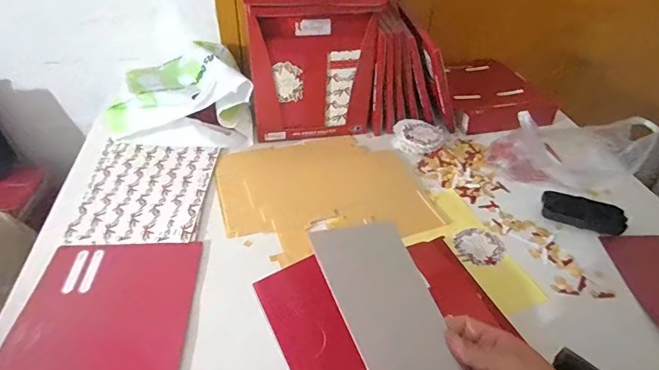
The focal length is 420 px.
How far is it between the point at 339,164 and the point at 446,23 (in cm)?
59.2

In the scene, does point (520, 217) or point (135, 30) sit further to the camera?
point (135, 30)

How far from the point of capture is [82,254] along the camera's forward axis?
54.7cm

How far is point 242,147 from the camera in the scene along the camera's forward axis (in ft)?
2.325

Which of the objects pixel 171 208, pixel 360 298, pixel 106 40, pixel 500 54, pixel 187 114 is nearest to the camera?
pixel 360 298

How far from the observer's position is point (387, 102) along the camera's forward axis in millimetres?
762

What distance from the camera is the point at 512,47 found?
1097 millimetres

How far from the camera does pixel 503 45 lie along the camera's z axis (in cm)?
109.6

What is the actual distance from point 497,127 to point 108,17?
810mm

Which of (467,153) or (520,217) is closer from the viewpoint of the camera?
(520,217)

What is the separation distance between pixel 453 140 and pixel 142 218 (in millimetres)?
557

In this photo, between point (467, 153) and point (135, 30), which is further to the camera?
point (135, 30)

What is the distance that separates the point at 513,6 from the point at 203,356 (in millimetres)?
1010

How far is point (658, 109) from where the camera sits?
134.8 centimetres

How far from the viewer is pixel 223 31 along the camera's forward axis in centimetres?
86.6

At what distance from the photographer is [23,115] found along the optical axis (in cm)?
92.0

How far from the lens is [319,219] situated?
2.012ft

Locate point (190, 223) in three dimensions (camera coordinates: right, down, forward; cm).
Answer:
(-19.9, 5.5, 59.7)

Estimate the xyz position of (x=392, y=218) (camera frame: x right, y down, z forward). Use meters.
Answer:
(0.094, 0.051, 0.625)

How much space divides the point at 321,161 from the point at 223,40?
0.379m

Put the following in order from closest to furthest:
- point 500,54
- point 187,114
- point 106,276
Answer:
point 106,276, point 187,114, point 500,54

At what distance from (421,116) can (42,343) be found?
67.5cm

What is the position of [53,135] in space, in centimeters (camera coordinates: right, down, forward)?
(-62.3, -11.3, 94.5)
